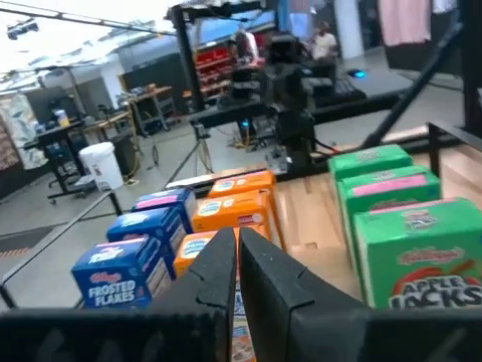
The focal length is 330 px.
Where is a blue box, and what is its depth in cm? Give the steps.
Location: (119, 270)
Opposite edges: (76, 283), (166, 268)
Apparent span = √((166 - 76)² + (283 - 268)²) = 91 px
Physical span ≈ 8.3 cm
Distance from the camera = focal length × physical span / apparent span = 330 × 8.3 / 91 = 30.1 cm
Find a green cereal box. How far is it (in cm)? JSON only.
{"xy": [428, 242], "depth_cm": 19.9}
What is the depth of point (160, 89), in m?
5.35
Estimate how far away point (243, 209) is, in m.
0.31
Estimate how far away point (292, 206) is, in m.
0.65
